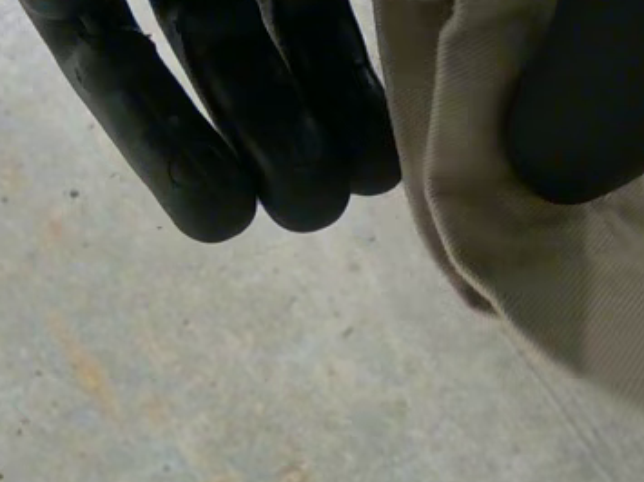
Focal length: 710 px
**Question:** what is distance between the spot at (349, 383) and the spot at (55, 374)
(a) 0.390 meters
(b) 0.264 meters
**Answer:** b

**Question:** Tell me if the spot at (55, 374) is nearer to the camera than 0.39 meters.
(a) No
(b) Yes
**Answer:** a

**Question:** what depth is the spot at (20, 330) at
(a) 5.778 meters
(b) 2.813 meters
(c) 1.370 meters
(d) 0.667 meters
**Answer:** d

**Question:** From where this photo was taken, how far away is the spot at (189, 269)?
(a) 1.562 meters
(b) 0.671 meters
(c) 1.024 meters
(d) 0.440 meters
**Answer:** b

